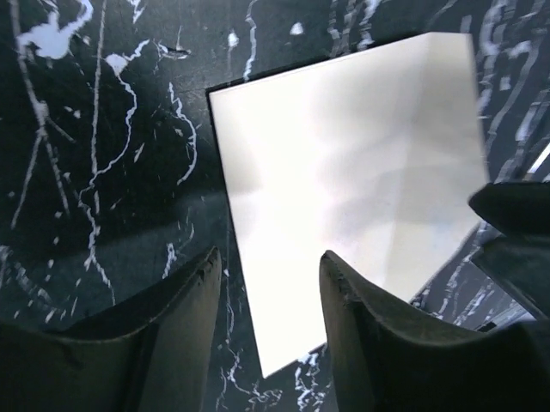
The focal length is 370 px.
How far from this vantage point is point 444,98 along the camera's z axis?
210 millimetres

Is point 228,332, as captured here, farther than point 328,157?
Yes

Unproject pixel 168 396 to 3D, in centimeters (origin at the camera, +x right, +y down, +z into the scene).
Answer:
(-2.3, 4.1, 7.8)

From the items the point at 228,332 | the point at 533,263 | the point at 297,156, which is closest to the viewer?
the point at 533,263

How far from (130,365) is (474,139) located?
0.851ft

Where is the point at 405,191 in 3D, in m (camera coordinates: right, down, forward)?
(0.084, -0.009, 0.240)

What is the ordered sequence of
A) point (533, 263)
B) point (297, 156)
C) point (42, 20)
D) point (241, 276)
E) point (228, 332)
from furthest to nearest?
point (228, 332), point (241, 276), point (297, 156), point (533, 263), point (42, 20)

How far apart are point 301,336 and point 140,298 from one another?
20.1 centimetres

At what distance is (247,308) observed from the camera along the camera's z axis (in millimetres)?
219

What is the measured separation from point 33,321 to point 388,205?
0.652 ft

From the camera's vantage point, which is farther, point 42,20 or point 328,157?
point 328,157

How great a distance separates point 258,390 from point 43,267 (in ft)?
0.664

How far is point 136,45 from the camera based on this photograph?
11.5 centimetres

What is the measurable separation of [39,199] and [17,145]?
2.0 centimetres

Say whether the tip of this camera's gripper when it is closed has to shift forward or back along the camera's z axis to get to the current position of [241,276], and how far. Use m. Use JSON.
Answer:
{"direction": "forward", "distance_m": 0.052}

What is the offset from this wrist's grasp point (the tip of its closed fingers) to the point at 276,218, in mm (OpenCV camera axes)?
(3, -13, 41)

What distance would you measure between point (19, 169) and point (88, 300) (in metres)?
0.066

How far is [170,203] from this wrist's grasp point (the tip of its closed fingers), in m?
0.045

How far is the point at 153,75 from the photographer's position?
0.123 metres

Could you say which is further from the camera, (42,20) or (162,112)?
(162,112)

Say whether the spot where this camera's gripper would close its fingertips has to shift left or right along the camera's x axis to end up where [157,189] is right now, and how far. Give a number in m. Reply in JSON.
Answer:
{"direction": "left", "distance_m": 0.044}

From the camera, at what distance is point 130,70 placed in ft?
0.388

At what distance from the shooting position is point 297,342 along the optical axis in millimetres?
274

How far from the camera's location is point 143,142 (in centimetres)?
13.3

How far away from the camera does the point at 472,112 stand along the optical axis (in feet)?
0.759

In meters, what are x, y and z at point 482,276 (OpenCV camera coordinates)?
(0.238, 0.081, 0.422)

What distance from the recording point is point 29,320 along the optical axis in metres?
0.147
